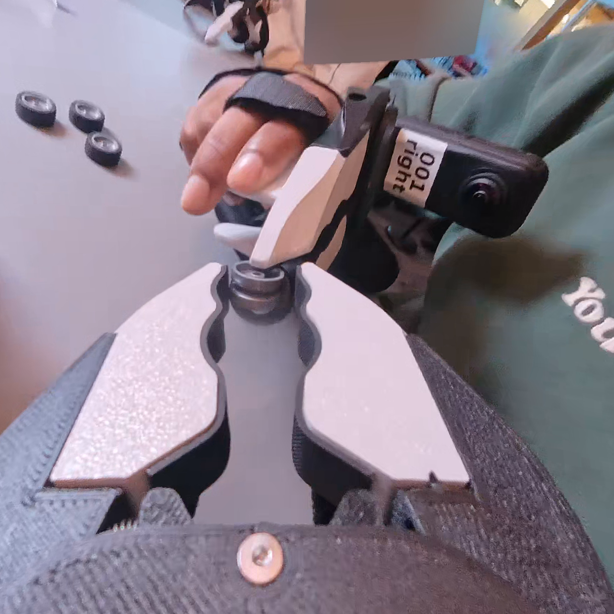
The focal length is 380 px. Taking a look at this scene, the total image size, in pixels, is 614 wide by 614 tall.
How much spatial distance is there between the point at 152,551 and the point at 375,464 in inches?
1.46

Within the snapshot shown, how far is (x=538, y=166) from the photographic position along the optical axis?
0.200 meters

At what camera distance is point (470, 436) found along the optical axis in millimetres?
75

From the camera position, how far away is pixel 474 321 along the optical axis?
0.899 feet

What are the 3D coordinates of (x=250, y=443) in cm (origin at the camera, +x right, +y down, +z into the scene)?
(-3.0, 6.9, 19.6)

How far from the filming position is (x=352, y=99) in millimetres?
171

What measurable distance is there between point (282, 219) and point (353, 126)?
54 mm

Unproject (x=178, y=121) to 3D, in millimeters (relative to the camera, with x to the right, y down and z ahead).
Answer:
(-125, -179, 352)

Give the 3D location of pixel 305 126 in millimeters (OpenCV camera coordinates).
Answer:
(-2, -75, 159)

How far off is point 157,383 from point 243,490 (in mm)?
123

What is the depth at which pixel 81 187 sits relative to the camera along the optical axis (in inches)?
9.09

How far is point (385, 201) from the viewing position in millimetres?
377

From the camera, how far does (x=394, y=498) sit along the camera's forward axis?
6.6 cm

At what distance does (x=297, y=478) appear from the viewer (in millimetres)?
200

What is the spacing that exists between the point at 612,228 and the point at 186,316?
25.2cm

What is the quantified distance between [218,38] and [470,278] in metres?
0.675

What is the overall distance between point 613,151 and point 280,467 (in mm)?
280

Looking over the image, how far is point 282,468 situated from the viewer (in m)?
0.198
